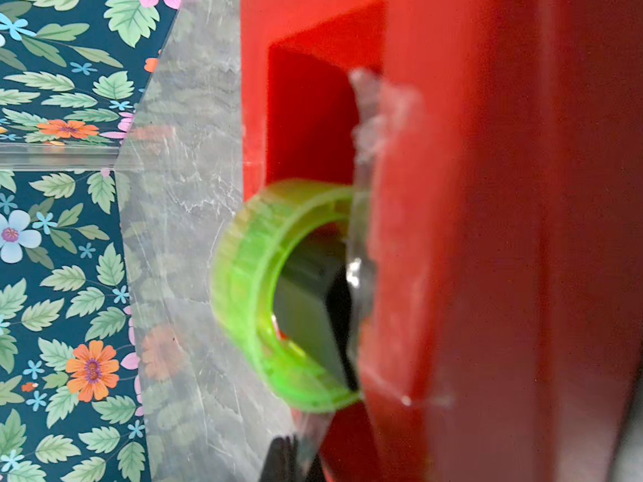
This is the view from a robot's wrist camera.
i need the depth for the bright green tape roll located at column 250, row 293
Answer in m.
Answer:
0.06 meters
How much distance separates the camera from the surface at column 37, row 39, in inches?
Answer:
14 inches
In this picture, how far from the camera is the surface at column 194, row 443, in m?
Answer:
0.39 meters
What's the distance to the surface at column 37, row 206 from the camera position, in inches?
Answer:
26 inches
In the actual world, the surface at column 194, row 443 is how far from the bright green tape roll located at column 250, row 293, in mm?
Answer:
405 millimeters
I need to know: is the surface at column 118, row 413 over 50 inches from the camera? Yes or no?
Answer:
no
